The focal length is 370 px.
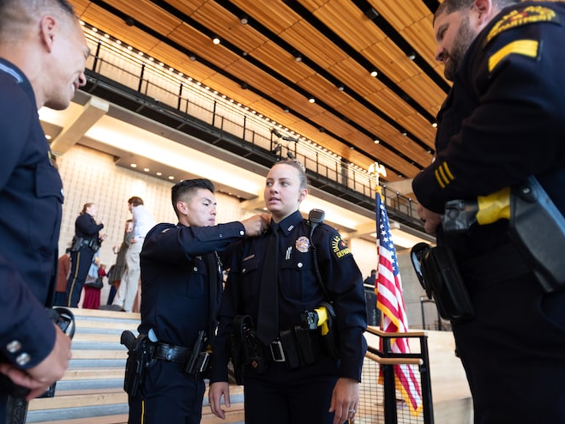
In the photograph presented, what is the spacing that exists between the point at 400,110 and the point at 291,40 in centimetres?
452

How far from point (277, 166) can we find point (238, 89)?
9728mm

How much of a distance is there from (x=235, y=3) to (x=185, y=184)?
7202 millimetres

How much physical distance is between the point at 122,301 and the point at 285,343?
5717mm

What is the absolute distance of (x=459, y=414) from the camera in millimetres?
4591

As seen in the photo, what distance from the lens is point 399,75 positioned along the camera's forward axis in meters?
10.3

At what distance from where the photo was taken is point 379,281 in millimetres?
5399

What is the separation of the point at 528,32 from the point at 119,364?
447 centimetres

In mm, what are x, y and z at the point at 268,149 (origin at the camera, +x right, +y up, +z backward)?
(-473, 2067, -12251)

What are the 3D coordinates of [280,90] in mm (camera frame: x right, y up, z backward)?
(-67, 3620, -11023)

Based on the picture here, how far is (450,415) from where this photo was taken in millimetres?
4442

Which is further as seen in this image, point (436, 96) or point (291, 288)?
point (436, 96)

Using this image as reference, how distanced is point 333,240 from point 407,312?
60.8ft

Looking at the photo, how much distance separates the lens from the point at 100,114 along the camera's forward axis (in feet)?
27.4

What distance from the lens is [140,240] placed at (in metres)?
6.07

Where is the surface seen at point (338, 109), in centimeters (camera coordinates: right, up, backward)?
(176, 327, -1188)

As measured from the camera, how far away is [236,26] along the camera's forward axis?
870 cm

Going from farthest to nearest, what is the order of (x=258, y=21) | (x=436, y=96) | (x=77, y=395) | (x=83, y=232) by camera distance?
(x=436, y=96) > (x=258, y=21) > (x=83, y=232) > (x=77, y=395)

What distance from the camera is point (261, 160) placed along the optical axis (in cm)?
1137

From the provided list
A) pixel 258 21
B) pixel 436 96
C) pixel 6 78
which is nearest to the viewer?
pixel 6 78

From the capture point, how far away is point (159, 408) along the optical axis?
1724mm

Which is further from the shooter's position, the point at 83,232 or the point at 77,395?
the point at 83,232
